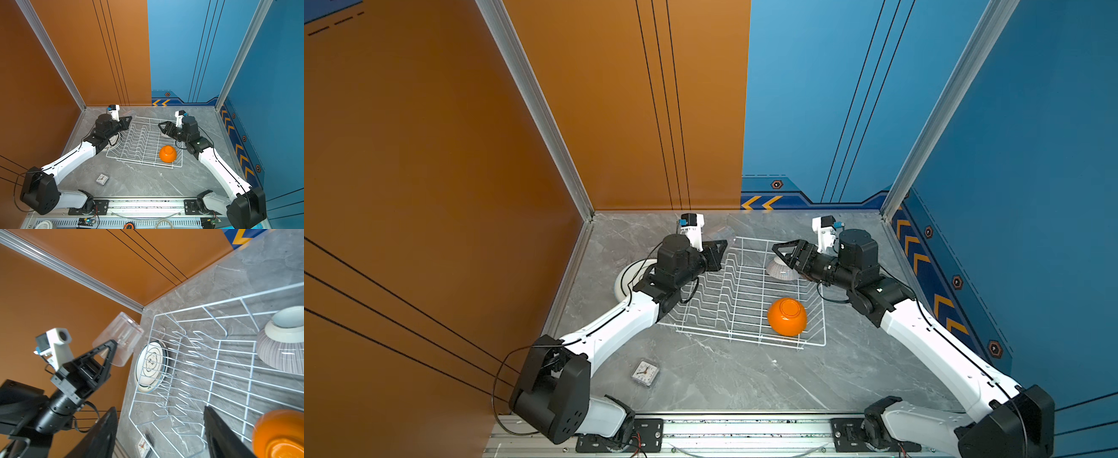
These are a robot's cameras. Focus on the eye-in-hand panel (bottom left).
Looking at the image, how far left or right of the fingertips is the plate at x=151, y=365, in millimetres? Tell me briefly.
Estimate: 30 mm left.
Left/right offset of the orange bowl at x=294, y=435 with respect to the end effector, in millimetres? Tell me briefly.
About 174 mm right, I think.
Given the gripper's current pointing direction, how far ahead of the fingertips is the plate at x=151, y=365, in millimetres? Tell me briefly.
Looks like 367 mm.
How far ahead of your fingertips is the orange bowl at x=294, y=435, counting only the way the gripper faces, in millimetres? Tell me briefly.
Close to 32 mm.
